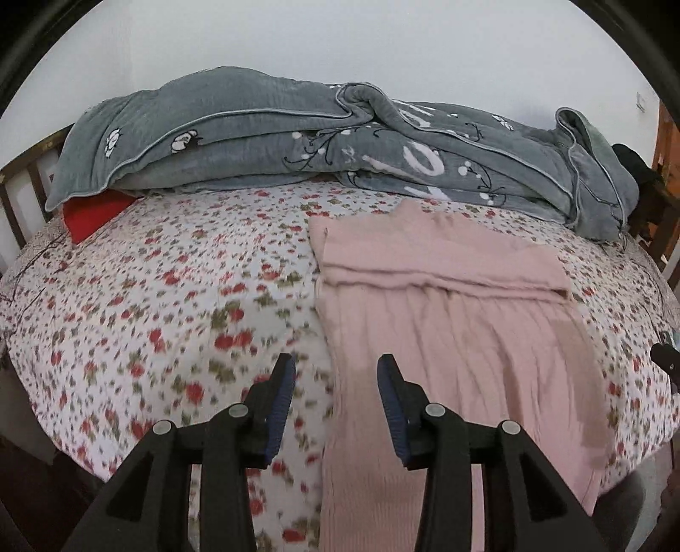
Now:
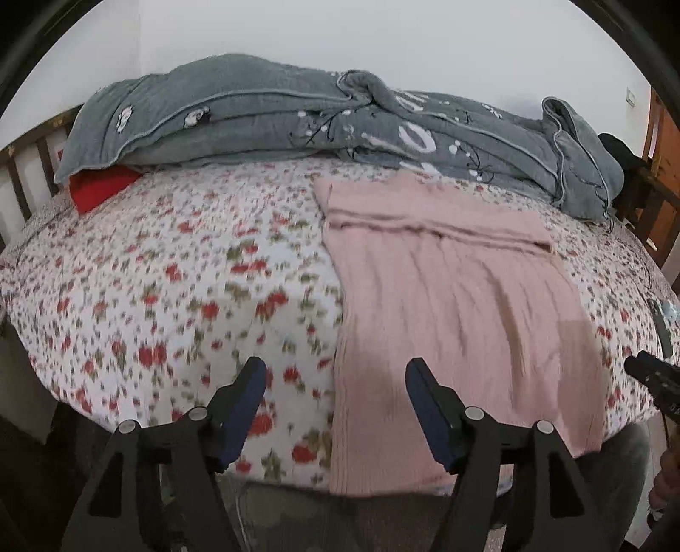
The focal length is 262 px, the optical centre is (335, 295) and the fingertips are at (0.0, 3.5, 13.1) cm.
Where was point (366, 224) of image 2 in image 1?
[365, 283]
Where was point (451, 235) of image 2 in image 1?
[460, 290]
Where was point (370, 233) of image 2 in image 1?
[369, 294]
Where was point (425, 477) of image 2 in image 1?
out of view
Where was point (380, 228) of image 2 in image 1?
[381, 287]
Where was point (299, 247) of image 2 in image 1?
[289, 313]
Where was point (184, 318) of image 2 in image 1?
[170, 397]
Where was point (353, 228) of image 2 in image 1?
[350, 288]
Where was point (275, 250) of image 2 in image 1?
[262, 318]
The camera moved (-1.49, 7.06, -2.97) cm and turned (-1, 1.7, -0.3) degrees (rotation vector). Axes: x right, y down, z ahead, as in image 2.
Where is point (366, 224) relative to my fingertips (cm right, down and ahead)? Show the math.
Match in image 1: (365, 283)
Lens distortion: small
Corrected for the turn = (365, 283) rotated by (1, -1.7, 0.3) degrees = (357, 279)
Disparity in y = 279 − 224 = 55 px
Pixels from centre = 279 − 295 = -16 px
Depth = (focal length × move down − pixels from centre × move ahead) ÷ disparity = (262 × 7.06 − (-16) × (-2.97)) ÷ 55 = (1849.72 − 47.52) ÷ 55 = 1802.2 ÷ 55 = 32.8 cm
Right of the camera ≈ 4.0 cm
Down from the camera ≈ -9.1 cm
From the fingertips = (right, down, depth) − fingertips = (4.0, -9.1, 32.8) − (0.0, 3.5, 13.1) = (4.0, -12.6, 19.7) cm
Would closing now pinch that exact spot? no
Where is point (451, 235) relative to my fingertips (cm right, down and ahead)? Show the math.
Match in image 1: (460, 290)
Lens distortion: too large to triangulate
Estimated depth ≈ 31.7 cm
Right of the camera ≈ 15.4 cm
Down from the camera ≈ -7.9 cm
From the fingertips = (right, down, depth) − fingertips = (15.4, -7.9, 31.7) − (0.0, 3.5, 13.1) = (15.4, -11.4, 18.6) cm
Would closing now pinch that exact spot? no
